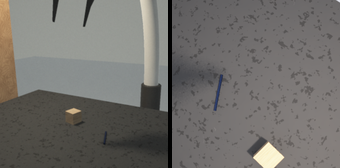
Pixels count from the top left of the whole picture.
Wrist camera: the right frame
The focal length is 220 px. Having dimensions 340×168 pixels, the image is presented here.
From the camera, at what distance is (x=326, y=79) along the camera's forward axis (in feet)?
1.309

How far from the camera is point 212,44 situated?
41.5 cm

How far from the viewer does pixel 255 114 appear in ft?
1.276

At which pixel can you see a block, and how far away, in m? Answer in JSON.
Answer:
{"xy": [268, 156], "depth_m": 0.340}

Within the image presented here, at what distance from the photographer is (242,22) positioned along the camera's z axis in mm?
423

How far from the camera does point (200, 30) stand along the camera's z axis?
422 mm

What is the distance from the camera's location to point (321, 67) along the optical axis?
404 millimetres

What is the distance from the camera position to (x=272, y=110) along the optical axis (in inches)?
15.34
